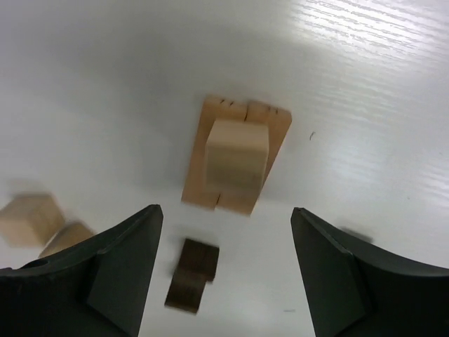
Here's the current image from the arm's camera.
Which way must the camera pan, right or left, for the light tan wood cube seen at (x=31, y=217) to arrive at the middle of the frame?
Left

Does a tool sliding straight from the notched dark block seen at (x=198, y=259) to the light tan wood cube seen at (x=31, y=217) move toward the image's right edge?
No

